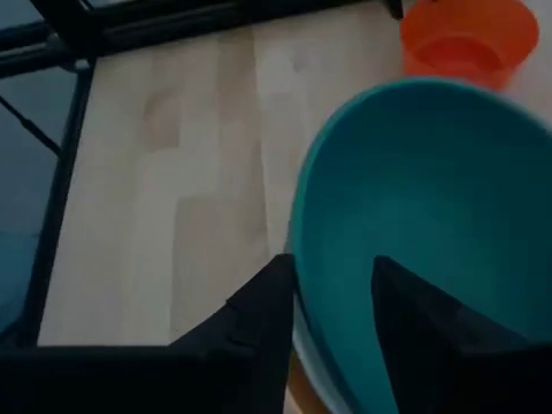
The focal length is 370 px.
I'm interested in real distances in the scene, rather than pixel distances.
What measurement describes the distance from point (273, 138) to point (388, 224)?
217 millimetres

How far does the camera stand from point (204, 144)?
0.385 m

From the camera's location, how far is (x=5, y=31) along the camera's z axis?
0.521 meters

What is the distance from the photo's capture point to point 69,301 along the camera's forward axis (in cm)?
33.3

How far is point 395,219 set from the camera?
177 millimetres

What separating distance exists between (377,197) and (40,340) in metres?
0.309

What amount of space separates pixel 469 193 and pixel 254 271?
183 mm

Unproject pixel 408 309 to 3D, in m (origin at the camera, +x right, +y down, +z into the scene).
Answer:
(0.027, 0.021, 0.074)

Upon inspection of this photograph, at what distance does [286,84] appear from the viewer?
0.401 meters

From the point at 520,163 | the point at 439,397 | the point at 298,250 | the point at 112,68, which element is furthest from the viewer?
the point at 112,68

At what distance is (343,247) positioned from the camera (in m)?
0.163

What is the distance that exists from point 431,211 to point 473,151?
3.4 centimetres

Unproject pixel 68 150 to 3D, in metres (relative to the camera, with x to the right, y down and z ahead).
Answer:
(-0.228, -0.063, 0.420)

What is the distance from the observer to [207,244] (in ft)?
1.088

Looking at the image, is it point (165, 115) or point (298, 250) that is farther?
point (165, 115)

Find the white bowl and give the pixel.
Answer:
(306, 362)

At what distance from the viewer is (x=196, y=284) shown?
1.039ft

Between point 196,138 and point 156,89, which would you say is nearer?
point 196,138
